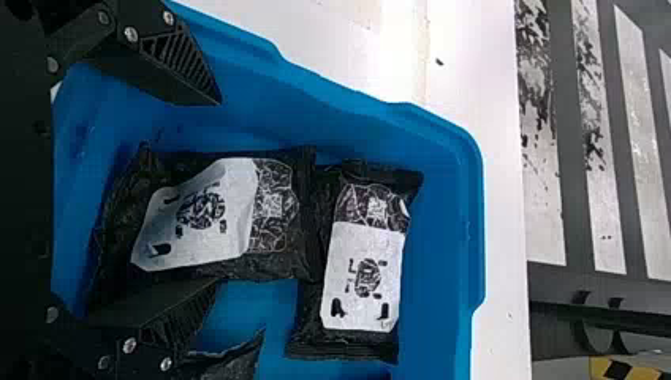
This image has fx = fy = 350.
How long is the white label at column 217, row 217, measured along its longest visible side?
Approx. 81 mm.

100 mm of clearance, enough for the white label at column 217, row 217?
Yes.

